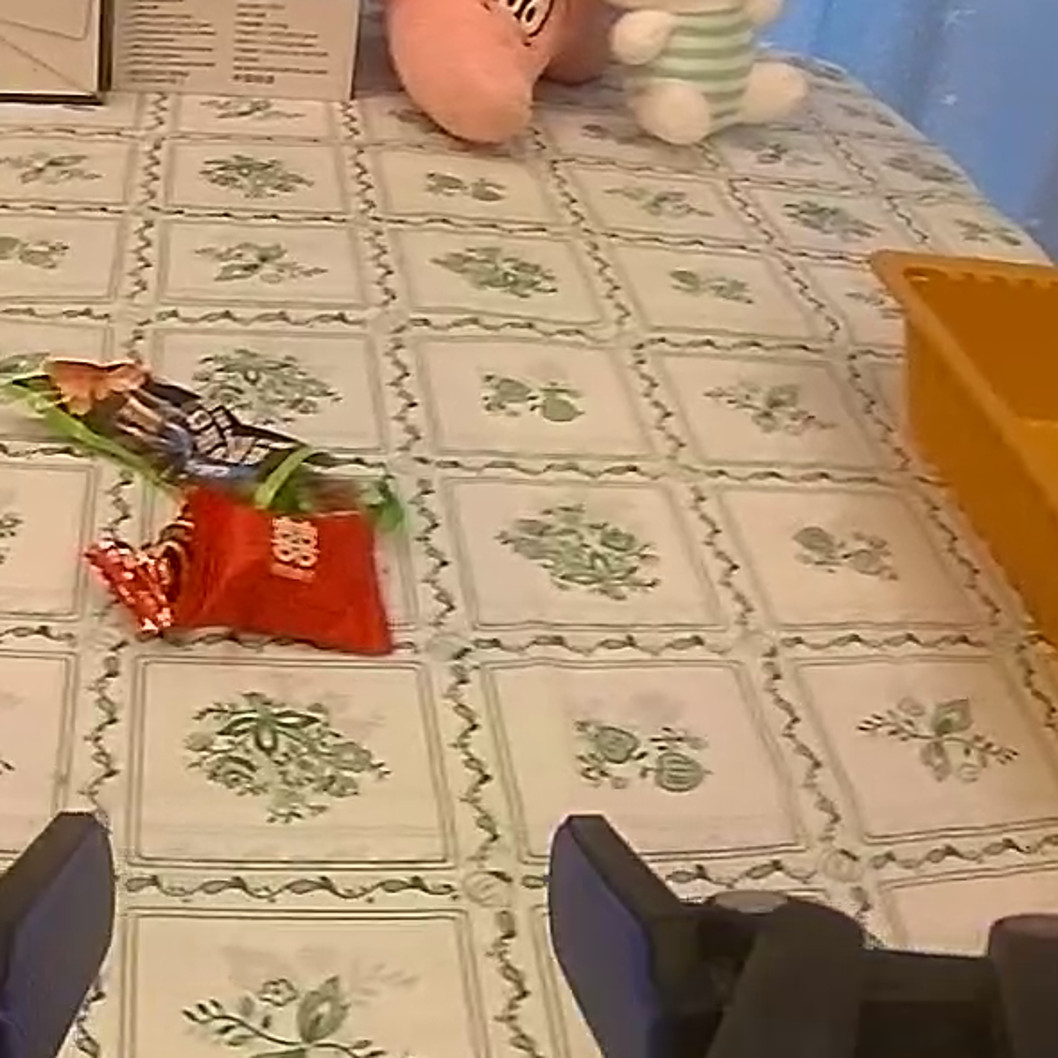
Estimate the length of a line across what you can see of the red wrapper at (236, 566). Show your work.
Actual span ≈ 8.6 cm
Opposite edges: (86, 554), (378, 579)
Apparent span = √((378 - 86)² + (579 - 554)²) = 293 px
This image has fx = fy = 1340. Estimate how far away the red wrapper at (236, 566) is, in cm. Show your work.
Depth = focal length · actual span / apparent span = 1340 · 8.6 / 293 = 39.3 cm
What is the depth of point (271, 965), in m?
0.309
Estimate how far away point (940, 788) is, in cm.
36.9
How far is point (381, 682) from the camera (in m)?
0.384
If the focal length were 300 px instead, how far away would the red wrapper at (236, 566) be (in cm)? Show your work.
Depth = focal length · actual span / apparent span = 300 · 8.6 / 293 = 8.8 cm
